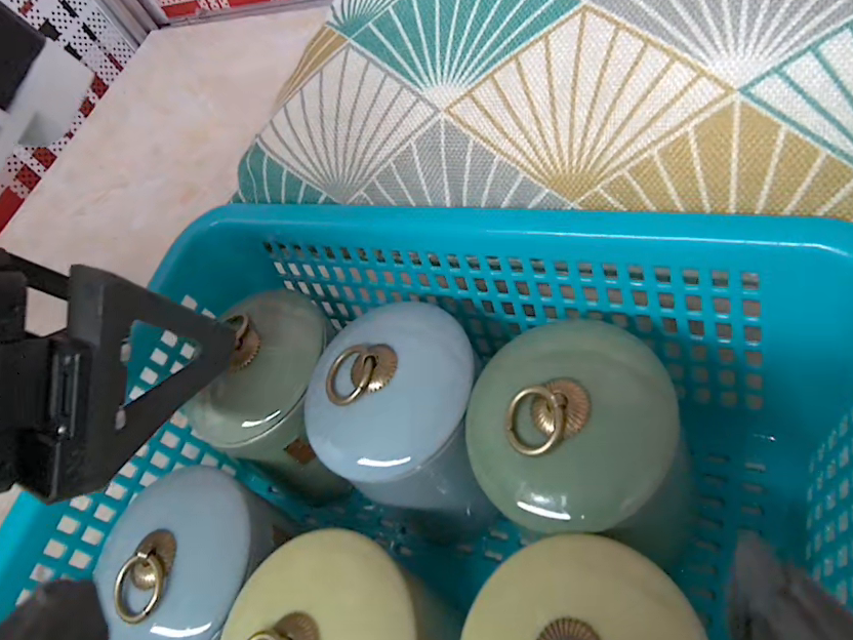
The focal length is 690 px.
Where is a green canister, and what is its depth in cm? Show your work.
Location: (574, 407)
Opposite edges: (470, 402), (689, 458)
Size in pixels = √((689 − 470)² + (458 − 402)²) = 226 px
True size ≈ 8.2 cm
Depth = focal length × true size ÷ size in pixels = 690 × 8.2 ÷ 226 = 25.0 cm
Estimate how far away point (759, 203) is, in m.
0.258
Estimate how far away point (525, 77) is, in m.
0.301
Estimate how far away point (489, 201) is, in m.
0.314
